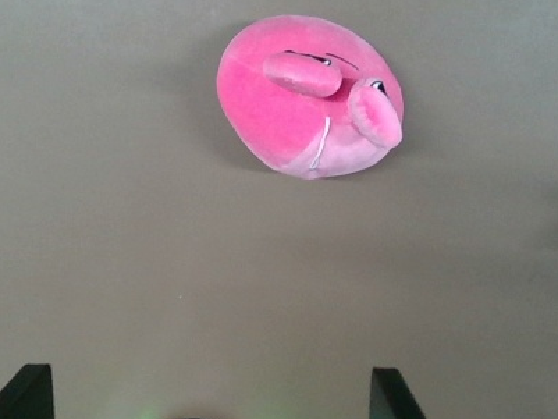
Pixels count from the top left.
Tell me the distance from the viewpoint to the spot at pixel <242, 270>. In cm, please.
65.6
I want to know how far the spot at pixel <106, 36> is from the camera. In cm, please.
58.1
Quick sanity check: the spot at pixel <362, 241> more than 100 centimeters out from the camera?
no
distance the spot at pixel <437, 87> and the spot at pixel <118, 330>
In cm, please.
48.1
